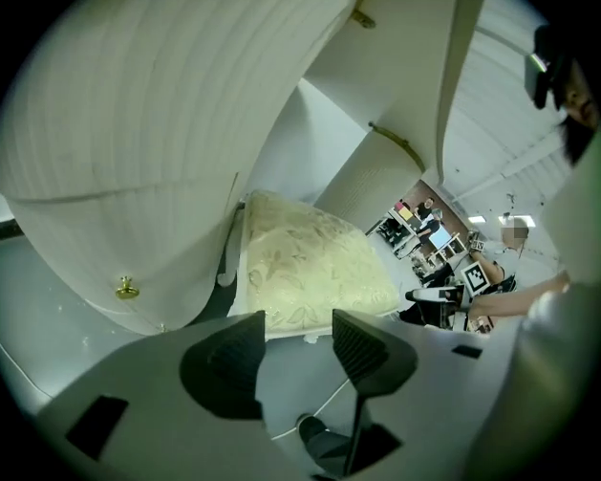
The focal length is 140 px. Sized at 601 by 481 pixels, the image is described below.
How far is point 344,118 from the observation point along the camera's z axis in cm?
64.3

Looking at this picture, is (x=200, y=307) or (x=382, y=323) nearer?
(x=382, y=323)

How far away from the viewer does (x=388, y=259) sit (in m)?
2.893

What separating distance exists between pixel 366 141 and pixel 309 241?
1.681 ft

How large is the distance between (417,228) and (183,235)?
413.4 cm

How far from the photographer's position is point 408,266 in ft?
11.654

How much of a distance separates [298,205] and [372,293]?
219 mm

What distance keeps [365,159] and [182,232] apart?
0.571 metres

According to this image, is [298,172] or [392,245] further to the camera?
[392,245]

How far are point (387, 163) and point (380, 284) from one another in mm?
410

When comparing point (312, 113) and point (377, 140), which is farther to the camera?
point (312, 113)

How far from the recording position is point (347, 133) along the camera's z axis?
29.48 inches

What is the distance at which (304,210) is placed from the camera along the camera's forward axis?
28.2 centimetres

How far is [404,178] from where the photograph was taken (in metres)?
0.429

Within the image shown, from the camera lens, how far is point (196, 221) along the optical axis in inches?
4.95

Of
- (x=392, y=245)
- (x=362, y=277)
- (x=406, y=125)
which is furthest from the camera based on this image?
(x=392, y=245)

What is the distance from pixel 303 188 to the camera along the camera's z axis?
988 millimetres

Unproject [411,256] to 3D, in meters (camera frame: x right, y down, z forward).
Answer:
(3.758, 0.557, 4.182)

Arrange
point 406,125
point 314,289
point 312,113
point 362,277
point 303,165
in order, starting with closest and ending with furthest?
point 314,289 → point 362,277 → point 406,125 → point 312,113 → point 303,165

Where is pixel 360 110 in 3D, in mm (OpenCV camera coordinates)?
(239, -516, 430)

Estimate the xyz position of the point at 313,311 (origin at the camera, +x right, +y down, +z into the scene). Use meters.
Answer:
(0.016, 0.085, 0.163)

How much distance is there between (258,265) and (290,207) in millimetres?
141

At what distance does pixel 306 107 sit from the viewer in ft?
1.660
